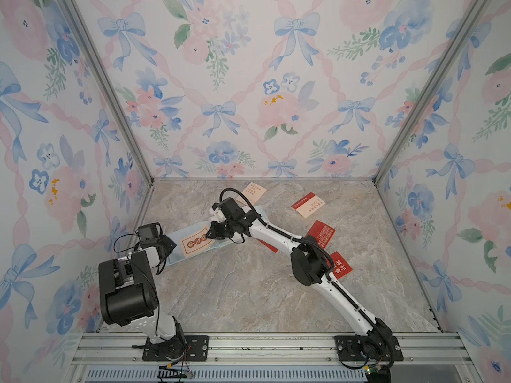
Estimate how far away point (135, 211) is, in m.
1.146
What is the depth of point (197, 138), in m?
1.084
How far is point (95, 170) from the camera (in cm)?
84.8
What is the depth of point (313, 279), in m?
0.677
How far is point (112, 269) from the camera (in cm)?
48.8
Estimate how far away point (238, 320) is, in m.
0.815
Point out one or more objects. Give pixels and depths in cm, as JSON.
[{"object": "aluminium base rail", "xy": [85, 349], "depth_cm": 76.5}]
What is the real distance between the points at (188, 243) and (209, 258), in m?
0.114
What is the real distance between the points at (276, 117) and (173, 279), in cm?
77.3
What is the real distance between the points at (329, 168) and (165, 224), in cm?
84.3
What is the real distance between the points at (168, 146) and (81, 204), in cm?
47.6
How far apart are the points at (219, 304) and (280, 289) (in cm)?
22.6
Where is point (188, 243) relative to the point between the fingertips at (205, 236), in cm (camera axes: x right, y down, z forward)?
-7.4, 3.0, 0.5
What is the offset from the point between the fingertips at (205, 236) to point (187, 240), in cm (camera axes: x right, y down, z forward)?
-7.7, 1.9, 1.3
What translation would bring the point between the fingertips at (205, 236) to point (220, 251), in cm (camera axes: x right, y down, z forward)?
6.3, 6.1, -1.1
